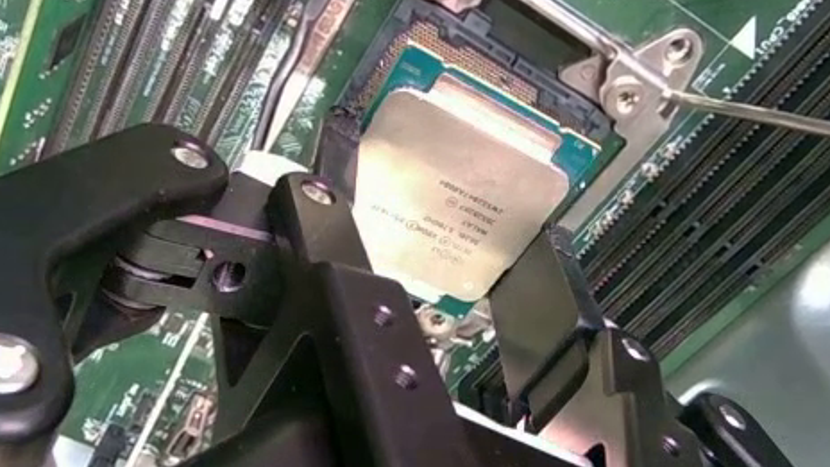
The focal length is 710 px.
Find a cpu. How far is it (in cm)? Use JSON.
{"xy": [469, 186], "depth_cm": 15.1}
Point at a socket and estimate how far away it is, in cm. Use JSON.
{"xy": [489, 65], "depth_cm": 14.4}
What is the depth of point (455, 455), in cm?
7.2
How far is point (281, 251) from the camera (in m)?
0.11
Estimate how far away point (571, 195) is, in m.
0.16
